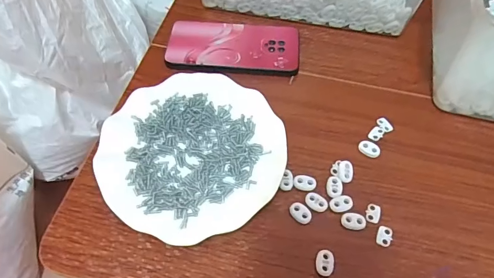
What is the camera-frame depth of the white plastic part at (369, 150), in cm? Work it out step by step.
Opposite edges: (359, 143), (379, 155)
Actual size across the line of sight ≈ 2.6 cm
Size in the image = √((379 - 359)² + (155 - 143)²) = 23 px
Focal length ≈ 370 px
Depth = focal length · actual size / size in the image = 370 · 2.6 / 23 = 41.8 cm
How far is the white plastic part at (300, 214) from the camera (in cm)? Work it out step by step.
Opposite edges: (291, 204), (309, 222)
Actual size across the line of sight ≈ 2.5 cm
Size in the image = √((309 - 291)² + (222 - 204)²) = 25 px
Depth = focal length · actual size / size in the image = 370 · 2.5 / 25 = 37.0 cm
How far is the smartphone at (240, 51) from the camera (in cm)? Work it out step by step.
Opposite edges: (167, 44), (299, 52)
Actual size across the line of sight ≈ 16.7 cm
Size in the image = √((299 - 167)² + (52 - 44)²) = 132 px
Depth = focal length · actual size / size in the image = 370 · 16.7 / 132 = 46.8 cm
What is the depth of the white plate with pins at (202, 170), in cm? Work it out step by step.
Opposite edges: (93, 159), (287, 159)
Actual size across the line of sight ≈ 20.0 cm
Size in the image = 287 - 93 = 194 px
Depth = focal length · actual size / size in the image = 370 · 20.0 / 194 = 38.1 cm
